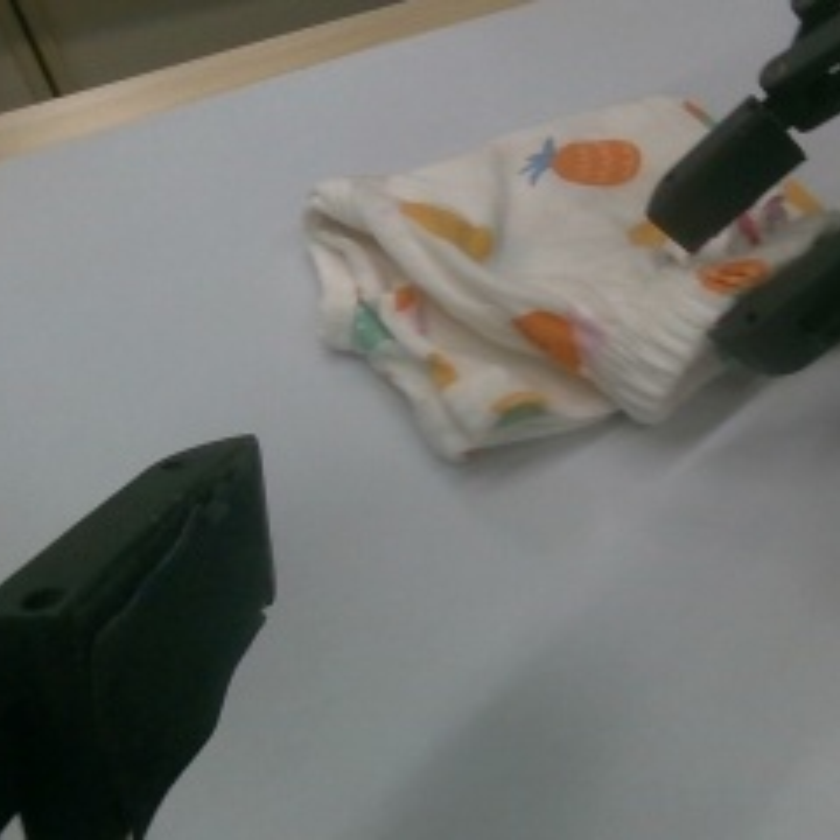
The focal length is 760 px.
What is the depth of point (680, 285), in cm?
18.7
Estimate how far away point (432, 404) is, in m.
0.189
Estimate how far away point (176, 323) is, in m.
0.227
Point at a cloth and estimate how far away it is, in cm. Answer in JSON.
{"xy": [523, 306], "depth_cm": 18.8}
